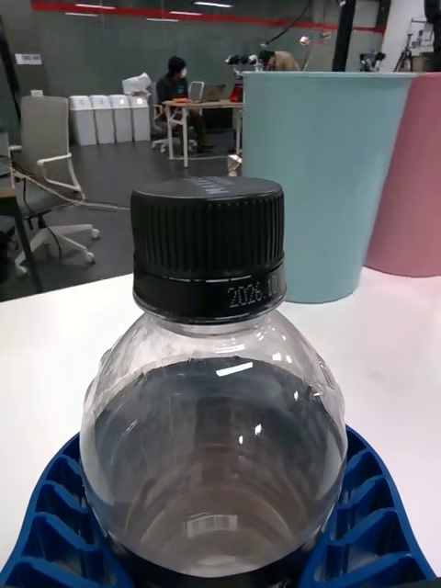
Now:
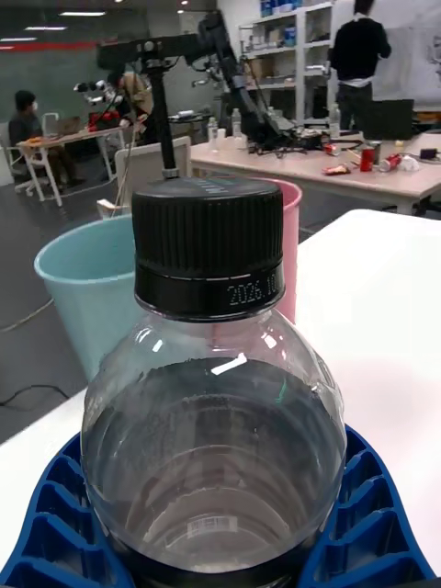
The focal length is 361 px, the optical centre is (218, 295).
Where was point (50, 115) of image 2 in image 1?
[197, 83]
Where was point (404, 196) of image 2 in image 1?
out of view
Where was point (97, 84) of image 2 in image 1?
[249, 58]
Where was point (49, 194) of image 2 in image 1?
[178, 154]
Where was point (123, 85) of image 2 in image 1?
[272, 64]
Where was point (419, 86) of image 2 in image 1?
out of view
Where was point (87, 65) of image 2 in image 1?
[243, 41]
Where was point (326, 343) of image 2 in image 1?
out of view
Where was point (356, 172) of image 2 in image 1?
out of view
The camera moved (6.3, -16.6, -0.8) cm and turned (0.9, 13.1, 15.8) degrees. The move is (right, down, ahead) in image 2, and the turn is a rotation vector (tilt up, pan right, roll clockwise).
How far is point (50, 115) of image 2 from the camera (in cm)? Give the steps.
Same point in image 1: (197, 83)
Lens distortion: small
Corrected for the turn = (197, 83) rotated by (-0.9, -13.1, -15.8) degrees = (53, 104)
Parallax in y = 104 − 115 = -11 px
Pixels from centre = 104 − 295 = -191 px
Depth = (focal length × move down − pixels from centre × move ahead) / parallax = (361 × (-16.6) − (-191) × (-0.8)) / (-11) = (-5992.6 − 152.8) / (-11) = -6145.4 / (-11) = 558.7 cm
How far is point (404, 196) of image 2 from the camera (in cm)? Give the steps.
Same point in image 1: out of view, so can't triangulate
Estimated depth ≈ 134.4 cm
